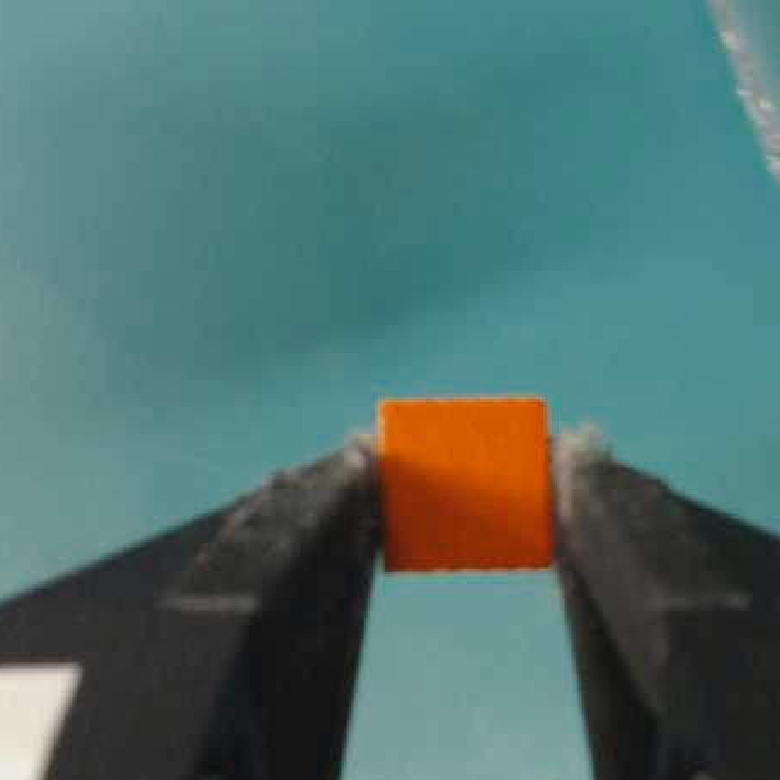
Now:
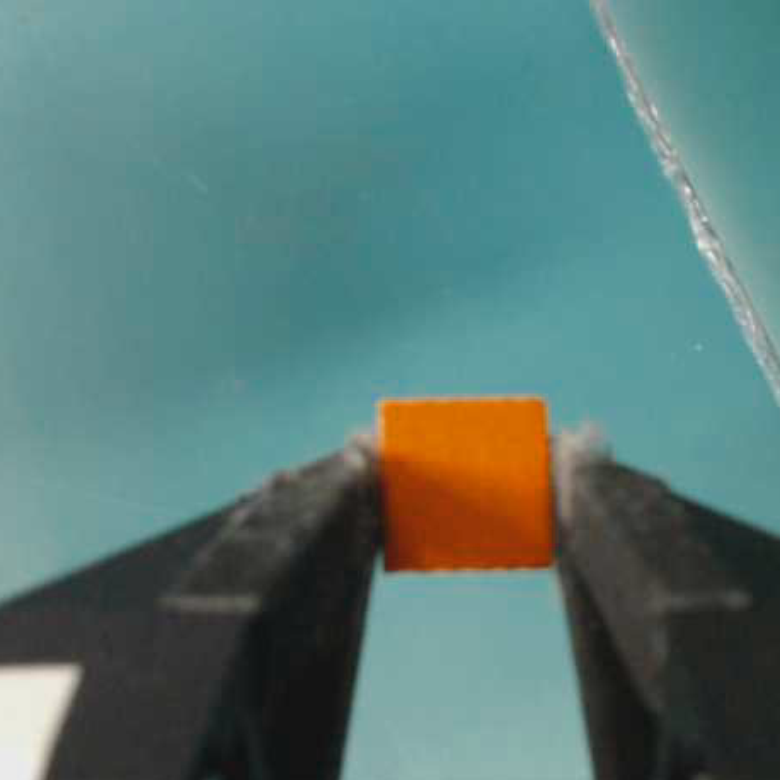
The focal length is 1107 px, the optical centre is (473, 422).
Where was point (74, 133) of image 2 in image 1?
[191, 94]
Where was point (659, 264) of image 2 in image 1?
[761, 258]
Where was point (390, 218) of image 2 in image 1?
[498, 197]
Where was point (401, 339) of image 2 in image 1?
[502, 318]
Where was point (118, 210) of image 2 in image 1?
[231, 173]
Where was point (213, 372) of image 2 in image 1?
[317, 339]
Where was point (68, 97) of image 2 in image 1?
[187, 58]
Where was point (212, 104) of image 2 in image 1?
[328, 73]
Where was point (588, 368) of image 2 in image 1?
[685, 358]
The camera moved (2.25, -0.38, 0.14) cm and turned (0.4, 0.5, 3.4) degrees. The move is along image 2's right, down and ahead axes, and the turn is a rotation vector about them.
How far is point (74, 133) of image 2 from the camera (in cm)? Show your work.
Match in image 1: (191, 94)
Lens distortion: small
Without the rotation = (191, 94) rotated by (-0.4, -0.5, -3.4) degrees = (163, 119)
Parallax in x = 163 − 74 = 89 px
Pixels from centre = 163 − 473 = -310 px
Depth = (focal length × move right − pixels from centre × move ahead) / parallax = (1107 × 2.25 − (-310) × 0.14) / 89 = (2490.75 − (-43.4)) / 89 = 2534.15 / 89 = 28.5 cm
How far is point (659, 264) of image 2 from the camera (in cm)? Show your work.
Match in image 1: (761, 258)
Lens distortion: small
Without the rotation = (761, 258) rotated by (-0.4, -0.5, -3.4) degrees = (740, 250)
Parallax in x = 740 − 659 = 81 px
Pixels from centre = 740 − 473 = 267 px
Depth = (focal length × move right − pixels from centre × move ahead) / parallax = (1107 × 2.25 − 267 × 0.14) / 81 = (2490.75 − 37.38) / 81 = 2453.37 / 81 = 30.3 cm
